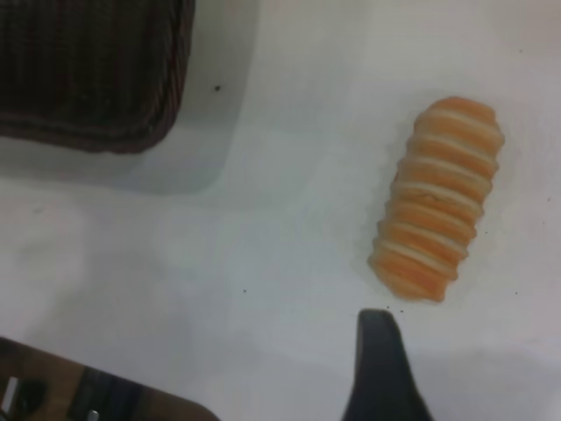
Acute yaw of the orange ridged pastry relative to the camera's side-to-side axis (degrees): 71
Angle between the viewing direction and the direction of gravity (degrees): 19
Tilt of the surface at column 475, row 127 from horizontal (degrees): 17
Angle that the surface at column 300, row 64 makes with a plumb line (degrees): 90
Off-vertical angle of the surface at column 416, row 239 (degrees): 72
